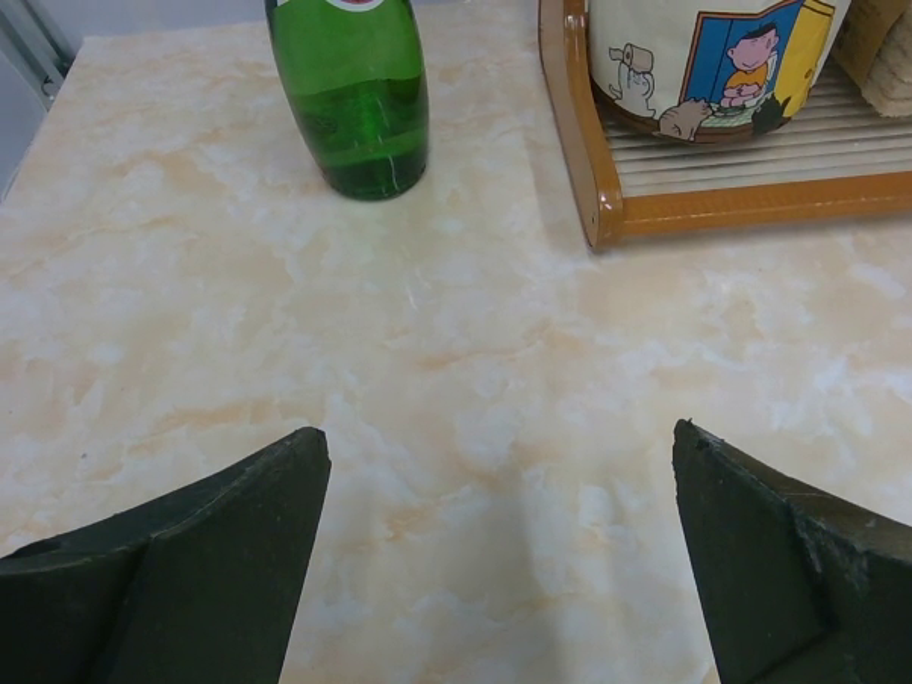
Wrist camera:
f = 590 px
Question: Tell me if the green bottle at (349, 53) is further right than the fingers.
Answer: no

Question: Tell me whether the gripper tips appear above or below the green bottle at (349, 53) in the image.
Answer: below

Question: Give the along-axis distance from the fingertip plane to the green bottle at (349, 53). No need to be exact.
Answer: 178mm

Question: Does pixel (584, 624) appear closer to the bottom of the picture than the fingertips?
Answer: yes

